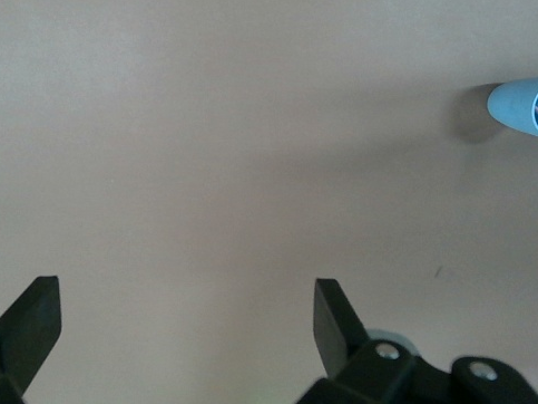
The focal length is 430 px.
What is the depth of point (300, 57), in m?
0.590
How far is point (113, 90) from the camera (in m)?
0.594
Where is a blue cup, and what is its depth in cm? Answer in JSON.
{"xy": [514, 102], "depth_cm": 54.0}
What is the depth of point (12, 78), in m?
0.590
